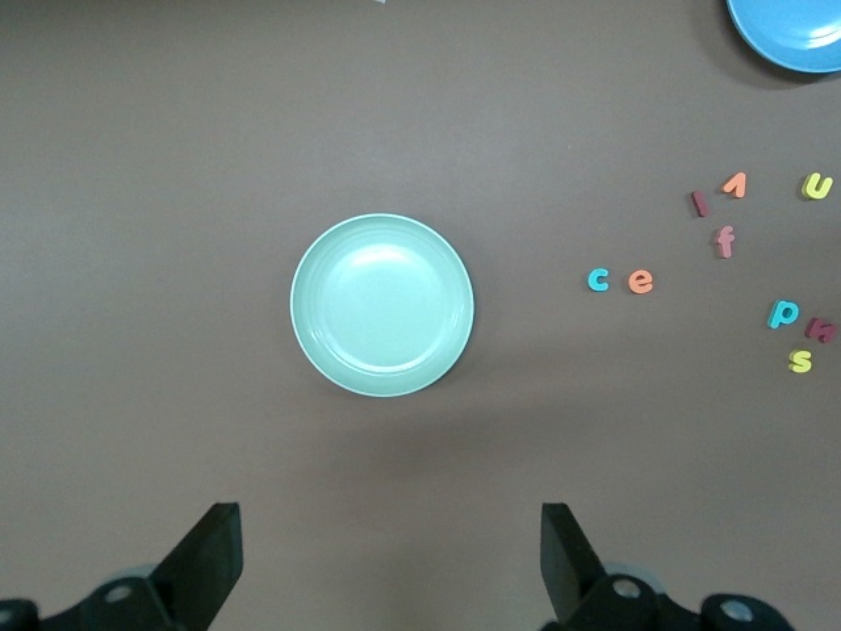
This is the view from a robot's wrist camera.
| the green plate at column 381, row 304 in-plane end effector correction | Left by 3.8 centimeters, then up by 4.6 centimeters |
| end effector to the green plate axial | 40.3 centimeters |
